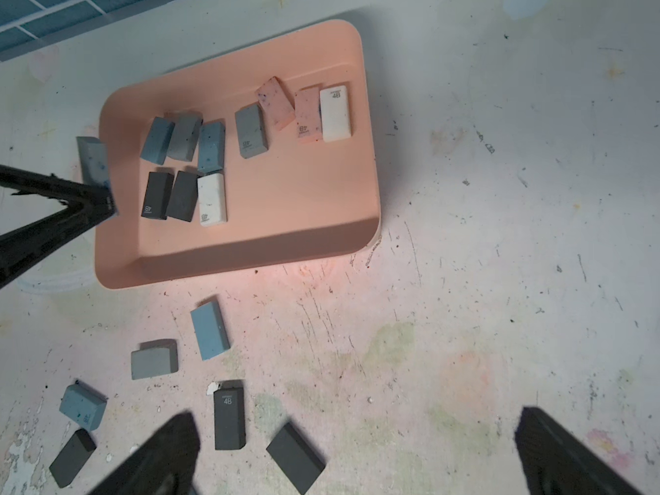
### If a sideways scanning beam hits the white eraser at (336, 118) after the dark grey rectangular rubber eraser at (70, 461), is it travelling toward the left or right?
Right

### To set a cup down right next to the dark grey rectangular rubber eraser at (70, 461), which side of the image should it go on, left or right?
Left

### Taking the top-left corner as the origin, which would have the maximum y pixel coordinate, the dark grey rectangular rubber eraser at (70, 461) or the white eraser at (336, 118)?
The dark grey rectangular rubber eraser

